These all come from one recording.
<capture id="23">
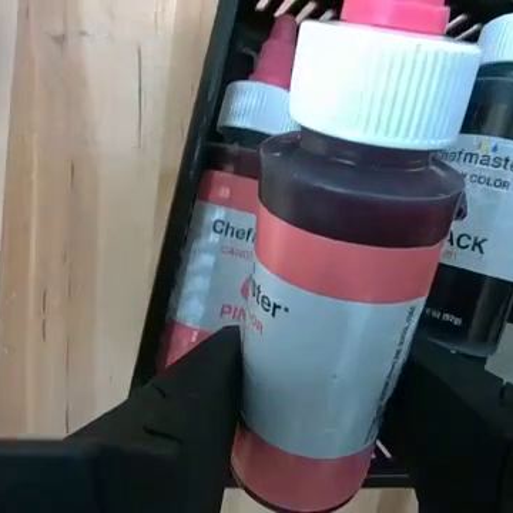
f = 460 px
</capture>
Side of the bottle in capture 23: right.
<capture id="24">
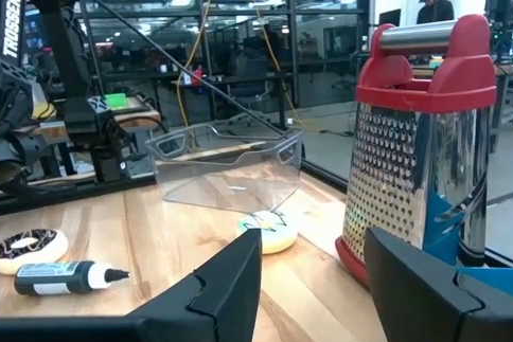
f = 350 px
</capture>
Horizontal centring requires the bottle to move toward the right.
